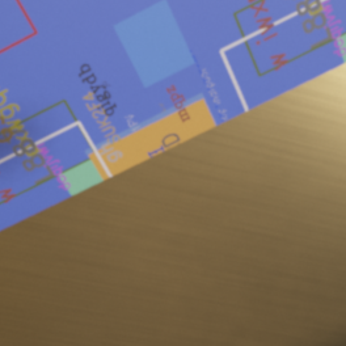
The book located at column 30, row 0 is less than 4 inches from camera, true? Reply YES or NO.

NO

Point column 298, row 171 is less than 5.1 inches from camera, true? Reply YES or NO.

NO

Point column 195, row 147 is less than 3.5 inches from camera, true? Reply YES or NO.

NO

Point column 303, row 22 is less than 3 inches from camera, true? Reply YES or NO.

NO

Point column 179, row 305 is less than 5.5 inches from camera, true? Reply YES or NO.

NO

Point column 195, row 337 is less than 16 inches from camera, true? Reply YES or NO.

YES

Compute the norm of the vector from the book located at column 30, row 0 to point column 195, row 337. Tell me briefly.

Approximately 5.5 inches.

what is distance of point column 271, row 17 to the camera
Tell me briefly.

About 6.1 inches.

